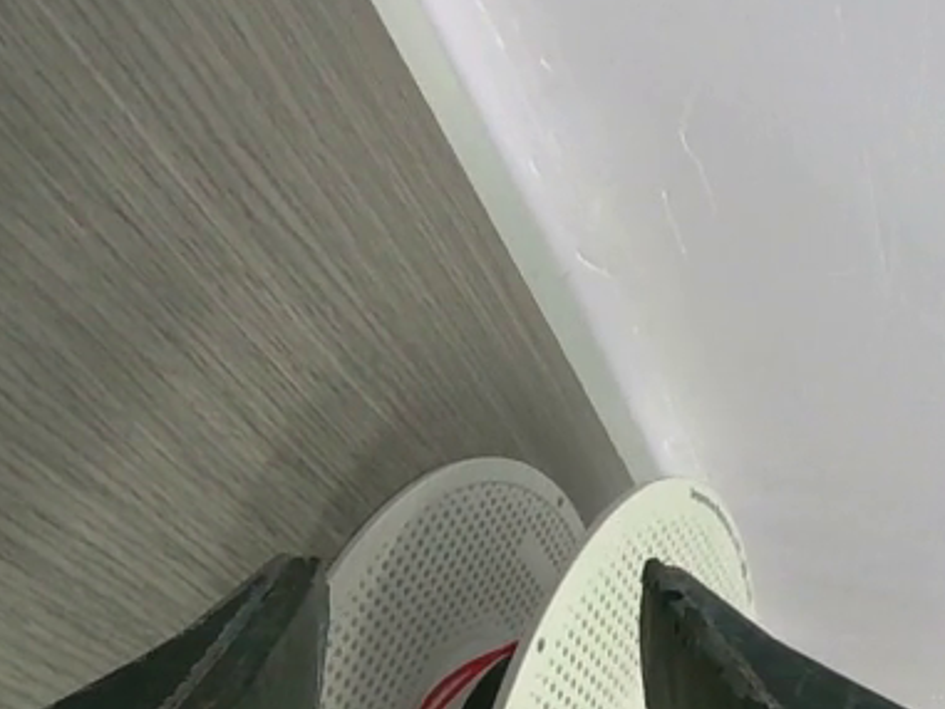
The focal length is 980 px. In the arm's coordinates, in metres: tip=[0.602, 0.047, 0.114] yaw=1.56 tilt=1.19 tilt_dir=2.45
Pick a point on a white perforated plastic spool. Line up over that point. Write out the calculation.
White perforated plastic spool: at (460, 561)
Going straight down, the gripper lands at: (101, 539)
Error right in the image ≈ 0.129 m
Error up in the image ≈ -0.024 m
Image right, in the arm's axes = (cos(yaw), sin(yaw)) = (cos(1.56), sin(1.56)) = (0.011, 1.000)
Image up, in the arm's axes = (-sin(yaw), cos(yaw)) = (-1.000, 0.011)
Move = error right * image right + error up * image up = 0.129 * (0.011, 1.000) + (-0.024) * (-1.000, 0.011) = (0.025, 0.129) m
Goal = tip + move = (0.602, 0.047) + (0.025, 0.129) = (0.627, 0.176) m
Length of the move = sqrt(0.025^2 + 0.129^2) = 0.131 m
Lined up before moving (within 0.02 m)? 0.131 >= 0.02, so no
